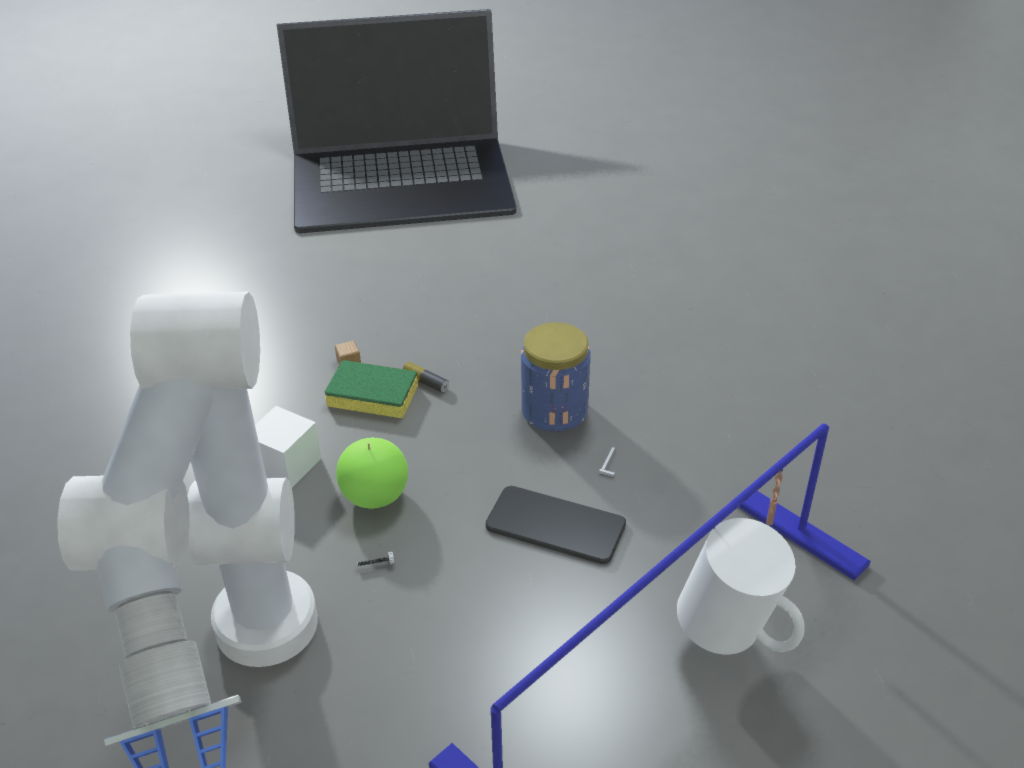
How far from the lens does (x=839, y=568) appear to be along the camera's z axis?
1246mm

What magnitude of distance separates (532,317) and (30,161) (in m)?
0.968

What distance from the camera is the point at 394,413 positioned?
144.3cm

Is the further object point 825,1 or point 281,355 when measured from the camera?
point 825,1

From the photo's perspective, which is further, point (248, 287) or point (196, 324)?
point (248, 287)

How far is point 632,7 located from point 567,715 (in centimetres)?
173.7

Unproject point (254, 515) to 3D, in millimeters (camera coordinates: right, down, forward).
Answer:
(-239, 122, 1057)

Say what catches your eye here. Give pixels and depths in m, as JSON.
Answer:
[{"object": "mug", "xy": [739, 589], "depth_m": 1.047}, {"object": "block", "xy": [287, 444], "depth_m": 1.327}]

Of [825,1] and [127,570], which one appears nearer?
[127,570]

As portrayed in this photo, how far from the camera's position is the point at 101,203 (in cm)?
184.9

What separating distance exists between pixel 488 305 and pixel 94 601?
672 millimetres

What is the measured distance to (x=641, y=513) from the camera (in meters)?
1.319

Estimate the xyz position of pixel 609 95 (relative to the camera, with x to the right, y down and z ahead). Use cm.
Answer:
(18.1, -53.6, 211.7)

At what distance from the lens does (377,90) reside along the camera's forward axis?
191.0 centimetres

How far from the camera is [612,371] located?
1.514 meters

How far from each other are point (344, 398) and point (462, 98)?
28.00 inches

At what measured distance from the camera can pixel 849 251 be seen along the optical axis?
172.0cm

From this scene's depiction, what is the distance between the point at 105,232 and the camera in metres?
1.784
